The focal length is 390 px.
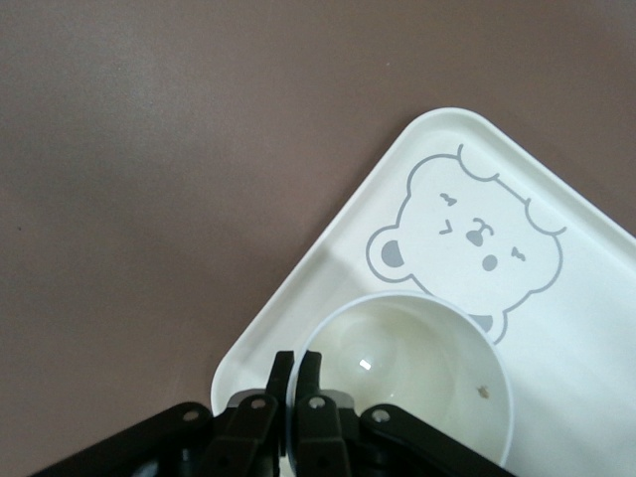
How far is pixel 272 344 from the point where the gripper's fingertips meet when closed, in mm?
46

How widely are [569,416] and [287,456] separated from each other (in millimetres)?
179

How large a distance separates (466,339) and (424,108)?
5.37 inches

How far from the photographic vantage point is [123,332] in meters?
0.211

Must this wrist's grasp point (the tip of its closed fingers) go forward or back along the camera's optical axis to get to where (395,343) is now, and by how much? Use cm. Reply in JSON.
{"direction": "forward", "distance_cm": 3.1}

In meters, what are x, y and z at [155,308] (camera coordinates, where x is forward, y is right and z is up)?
(0.212, -0.092, -0.036)

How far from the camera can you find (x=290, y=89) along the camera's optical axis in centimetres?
22.1

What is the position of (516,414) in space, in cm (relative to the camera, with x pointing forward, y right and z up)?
(21.3, 10.9, -9.6)

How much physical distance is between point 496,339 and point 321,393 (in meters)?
0.130

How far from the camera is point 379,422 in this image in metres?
0.107

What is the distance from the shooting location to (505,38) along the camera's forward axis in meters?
0.227

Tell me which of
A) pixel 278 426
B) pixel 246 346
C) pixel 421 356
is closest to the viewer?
pixel 278 426

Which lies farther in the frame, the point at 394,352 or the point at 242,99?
the point at 242,99

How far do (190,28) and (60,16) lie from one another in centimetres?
7.4

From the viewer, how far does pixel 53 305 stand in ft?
0.690

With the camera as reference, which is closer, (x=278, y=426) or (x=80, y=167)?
(x=278, y=426)

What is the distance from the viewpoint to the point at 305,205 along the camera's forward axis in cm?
21.8

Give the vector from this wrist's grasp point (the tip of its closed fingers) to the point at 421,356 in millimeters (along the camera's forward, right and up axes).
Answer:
(18, 58, 8)

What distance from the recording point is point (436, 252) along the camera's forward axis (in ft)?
0.707

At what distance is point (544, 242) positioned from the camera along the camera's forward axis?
0.218 metres

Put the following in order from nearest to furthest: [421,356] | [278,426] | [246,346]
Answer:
[278,426], [421,356], [246,346]

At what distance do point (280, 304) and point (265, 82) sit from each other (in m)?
0.126

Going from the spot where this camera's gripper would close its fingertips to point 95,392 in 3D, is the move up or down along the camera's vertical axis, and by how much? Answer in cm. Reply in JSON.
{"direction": "down", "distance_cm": 1.9}

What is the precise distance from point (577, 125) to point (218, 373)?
24.8cm

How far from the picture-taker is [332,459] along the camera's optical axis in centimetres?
8.7

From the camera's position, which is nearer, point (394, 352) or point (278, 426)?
point (278, 426)

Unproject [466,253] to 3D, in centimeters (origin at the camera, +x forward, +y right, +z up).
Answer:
(21.6, 8.2, -0.6)
